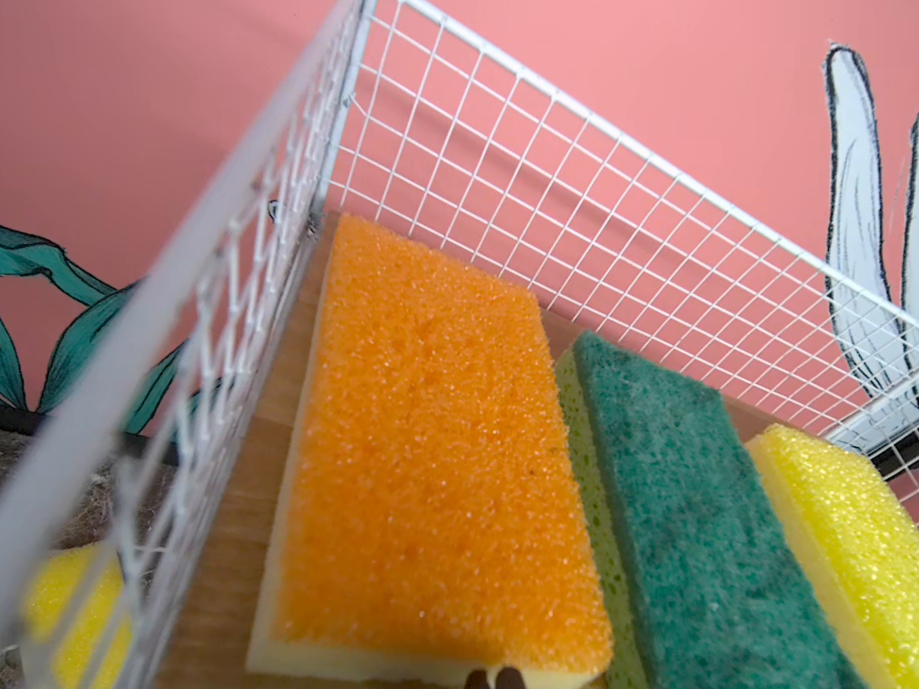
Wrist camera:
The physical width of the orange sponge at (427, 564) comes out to 6.8 centimetres.
